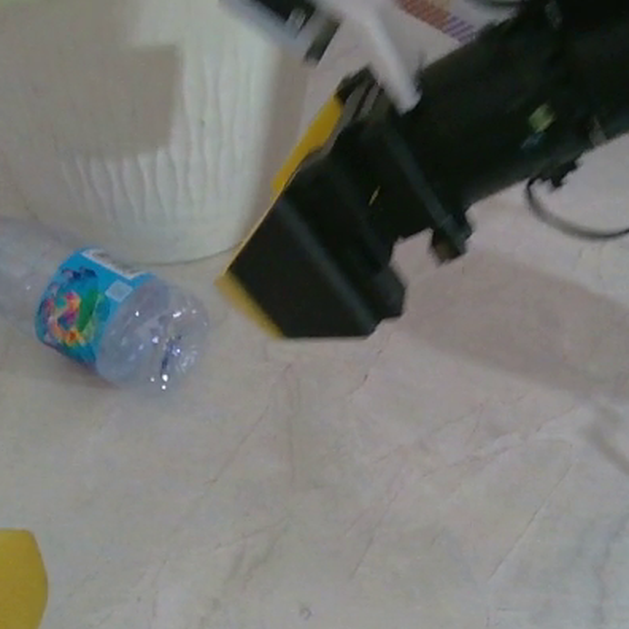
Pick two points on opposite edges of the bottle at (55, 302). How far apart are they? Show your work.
True size: about 6.2 cm
Edge pixels: (36, 337), (87, 247)
Size in pixels = sqrt((87 - 36)^2 + (337 - 247)^2) = 103 px
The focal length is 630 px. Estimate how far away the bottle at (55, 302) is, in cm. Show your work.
Depth = focal length * true size / size in pixels = 630 * 6.2 / 103 = 37.9 cm
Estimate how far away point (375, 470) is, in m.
0.397
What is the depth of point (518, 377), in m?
0.457
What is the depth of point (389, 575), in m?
0.359
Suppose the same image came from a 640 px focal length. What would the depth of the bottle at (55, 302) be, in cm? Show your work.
Depth = focal length * true size / size in pixels = 640 * 6.2 / 103 = 38.5 cm
